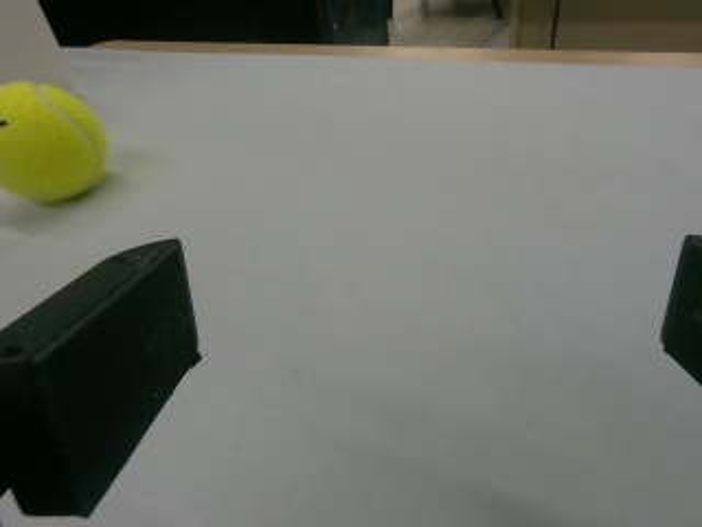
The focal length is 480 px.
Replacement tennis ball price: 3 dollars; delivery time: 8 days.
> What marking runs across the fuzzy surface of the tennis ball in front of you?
A pale curved seam line runs across it.
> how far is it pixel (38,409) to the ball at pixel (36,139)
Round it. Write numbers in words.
Twenty-six centimetres.
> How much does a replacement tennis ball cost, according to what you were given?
A replacement tennis ball costs 3 dollars.
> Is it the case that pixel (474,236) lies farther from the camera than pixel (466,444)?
Yes.
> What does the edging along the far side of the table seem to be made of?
The edging along the far side seems to be made of light wood.
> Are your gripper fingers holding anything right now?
No, there is nothing between my gripper fingers.
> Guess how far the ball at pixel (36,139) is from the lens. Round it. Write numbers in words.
Twenty-seven centimetres.
